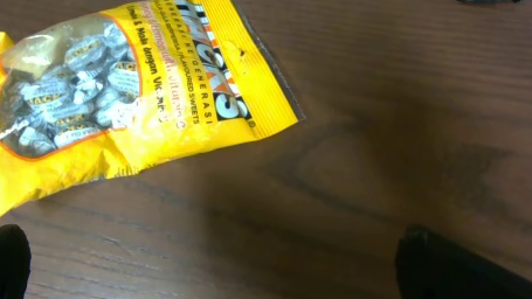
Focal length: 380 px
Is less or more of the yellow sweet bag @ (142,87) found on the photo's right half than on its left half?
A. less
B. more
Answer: A
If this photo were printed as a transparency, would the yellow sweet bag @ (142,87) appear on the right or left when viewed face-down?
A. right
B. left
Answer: A
